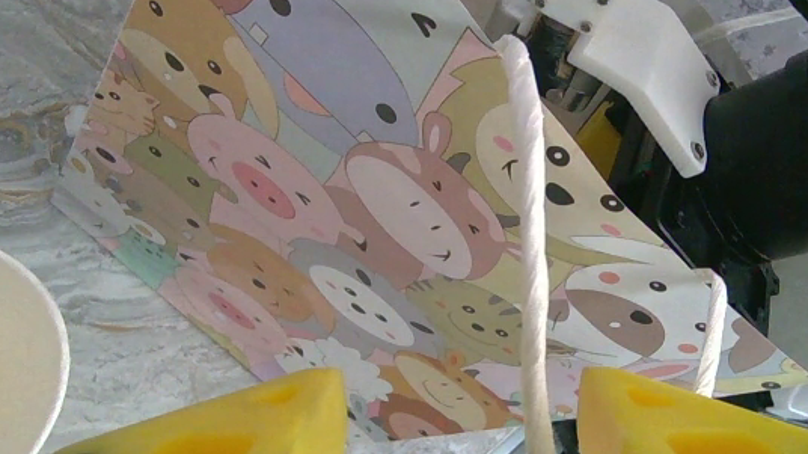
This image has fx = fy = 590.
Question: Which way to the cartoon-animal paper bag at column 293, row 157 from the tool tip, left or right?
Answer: Left.

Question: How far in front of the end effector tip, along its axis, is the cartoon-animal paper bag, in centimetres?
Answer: About 10.0cm.

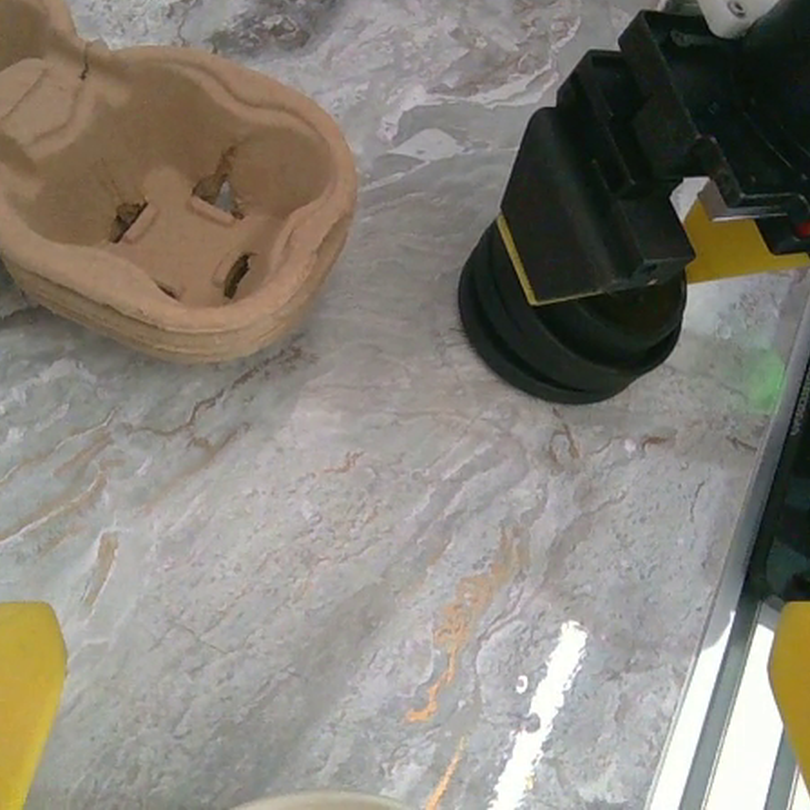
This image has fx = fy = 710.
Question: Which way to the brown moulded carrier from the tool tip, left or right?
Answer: Left.

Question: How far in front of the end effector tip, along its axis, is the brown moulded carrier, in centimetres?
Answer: About 20.8cm.

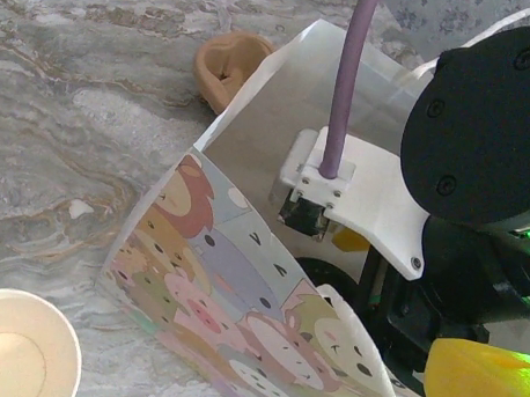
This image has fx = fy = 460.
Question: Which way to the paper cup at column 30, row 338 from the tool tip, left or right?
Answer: Left.

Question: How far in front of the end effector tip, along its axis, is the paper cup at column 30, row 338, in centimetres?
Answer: About 19.2cm.

